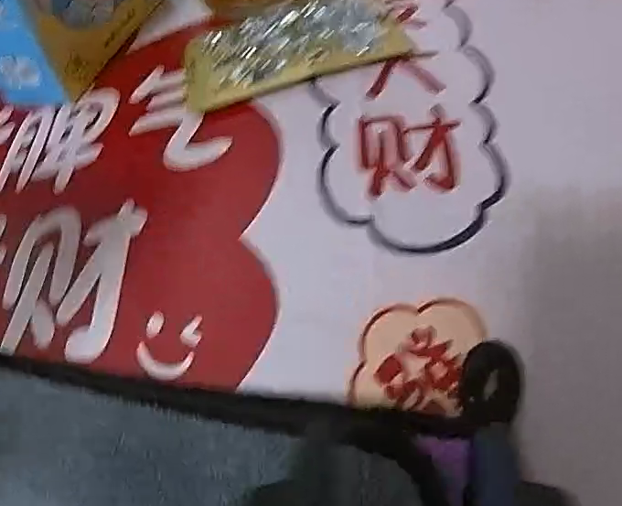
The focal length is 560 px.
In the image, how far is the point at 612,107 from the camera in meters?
0.228

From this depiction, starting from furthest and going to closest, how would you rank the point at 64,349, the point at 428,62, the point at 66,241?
the point at 428,62 > the point at 66,241 > the point at 64,349

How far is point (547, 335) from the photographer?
6.87 inches

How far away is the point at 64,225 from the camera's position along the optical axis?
24.7cm

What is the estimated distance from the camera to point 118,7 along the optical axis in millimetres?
314

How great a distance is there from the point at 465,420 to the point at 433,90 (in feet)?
0.519

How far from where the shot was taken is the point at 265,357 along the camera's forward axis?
0.624 ft

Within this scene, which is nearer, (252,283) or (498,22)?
(252,283)

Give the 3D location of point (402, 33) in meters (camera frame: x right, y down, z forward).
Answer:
(0.044, -0.115, 0.273)

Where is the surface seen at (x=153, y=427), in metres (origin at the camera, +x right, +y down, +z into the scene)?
(-0.054, 0.056, 0.174)

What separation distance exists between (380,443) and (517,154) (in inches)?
5.40

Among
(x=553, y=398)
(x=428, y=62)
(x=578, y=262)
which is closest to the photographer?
(x=553, y=398)

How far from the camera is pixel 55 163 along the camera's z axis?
27.6 centimetres

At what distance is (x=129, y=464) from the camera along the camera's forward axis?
169 mm

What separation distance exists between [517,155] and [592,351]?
0.092 meters

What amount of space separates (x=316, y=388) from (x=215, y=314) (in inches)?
1.93

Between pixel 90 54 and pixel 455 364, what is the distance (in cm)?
27.1

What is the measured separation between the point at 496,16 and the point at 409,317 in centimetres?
19.2

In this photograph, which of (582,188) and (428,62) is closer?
(582,188)

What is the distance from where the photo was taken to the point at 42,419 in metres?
0.184

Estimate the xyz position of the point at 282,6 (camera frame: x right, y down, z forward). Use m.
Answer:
(-0.021, -0.143, 0.306)

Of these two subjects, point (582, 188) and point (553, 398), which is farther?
point (582, 188)

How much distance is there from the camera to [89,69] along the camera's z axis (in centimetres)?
30.6
